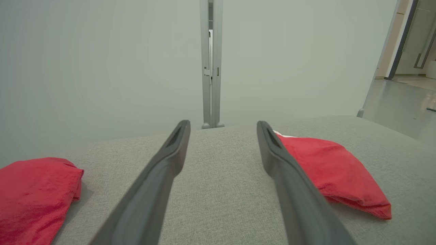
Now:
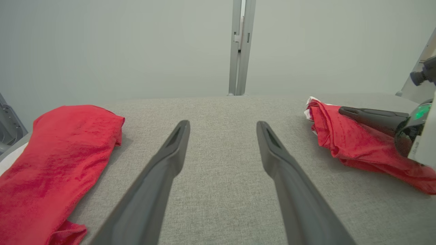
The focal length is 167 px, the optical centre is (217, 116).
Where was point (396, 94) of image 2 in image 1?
[358, 113]
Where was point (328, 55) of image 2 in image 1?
[292, 83]
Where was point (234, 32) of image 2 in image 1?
[204, 67]
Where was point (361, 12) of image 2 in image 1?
[315, 44]
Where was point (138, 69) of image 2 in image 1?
[109, 105]
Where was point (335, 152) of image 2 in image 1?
hidden
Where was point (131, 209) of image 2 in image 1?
on the gripper
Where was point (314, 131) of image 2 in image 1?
hidden
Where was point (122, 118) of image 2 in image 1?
[81, 170]
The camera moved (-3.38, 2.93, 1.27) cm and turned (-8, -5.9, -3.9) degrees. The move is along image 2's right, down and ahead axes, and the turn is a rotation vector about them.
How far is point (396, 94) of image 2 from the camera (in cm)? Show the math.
In image 1: (358, 113)
Lens distortion: too large to triangulate
Estimated depth ≈ 88.9 cm
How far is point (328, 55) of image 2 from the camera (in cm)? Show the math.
In image 1: (292, 83)
Lens distortion: small
Without the rotation = (292, 83) rotated by (8, 5.9, 3.9) degrees = (320, 62)
Disparity in x = 320 − 328 = -8 px, too small to triangulate
Estimated depth ≈ 73.3 cm
